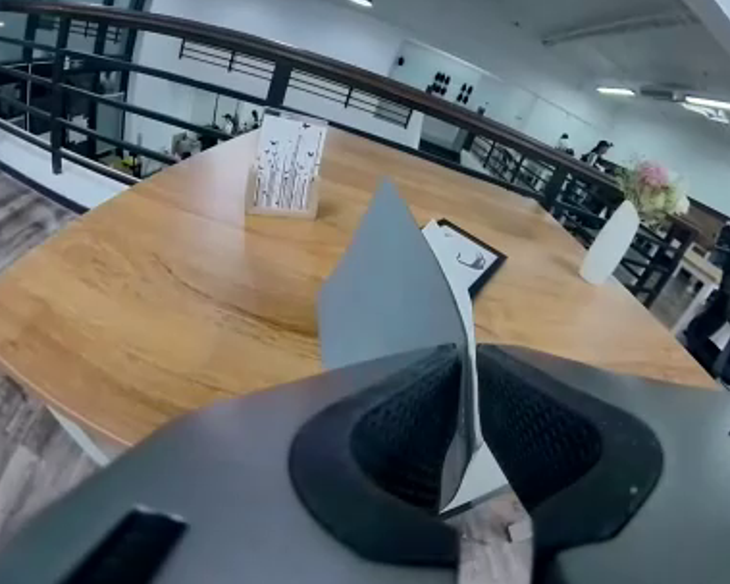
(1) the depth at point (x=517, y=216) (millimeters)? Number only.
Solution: 772
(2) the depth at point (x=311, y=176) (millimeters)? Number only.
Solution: 417
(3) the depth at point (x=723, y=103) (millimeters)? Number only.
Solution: 1478
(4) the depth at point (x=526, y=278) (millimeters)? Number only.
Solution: 481
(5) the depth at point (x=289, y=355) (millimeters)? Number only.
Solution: 268
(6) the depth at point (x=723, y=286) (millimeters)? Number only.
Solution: 873
